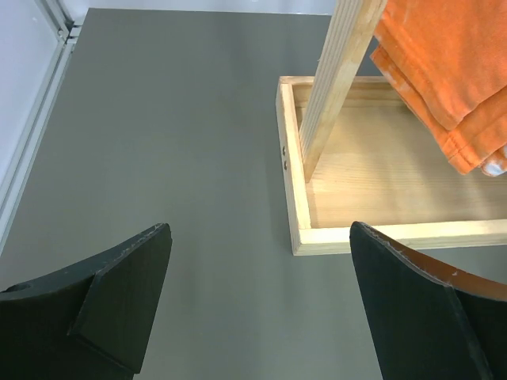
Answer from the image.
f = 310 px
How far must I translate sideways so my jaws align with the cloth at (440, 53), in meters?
right by 0.142

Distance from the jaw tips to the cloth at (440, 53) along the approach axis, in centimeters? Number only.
15.8

